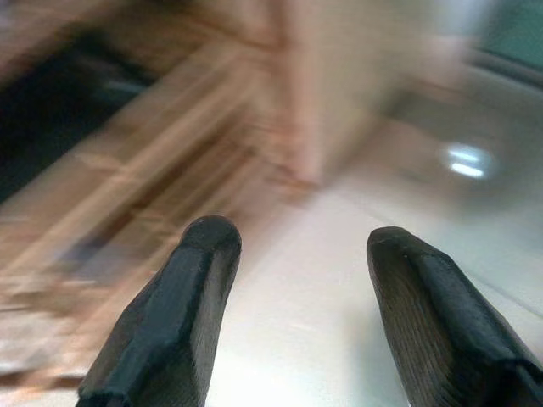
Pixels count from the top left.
The camera sees the spot at <285, 212> at a depth of 87.1 cm.
In this image, the depth of the spot at <410, 206> is roughly 85.0 cm.
The spot at <433, 192> has a depth from the camera of 86.0 cm.
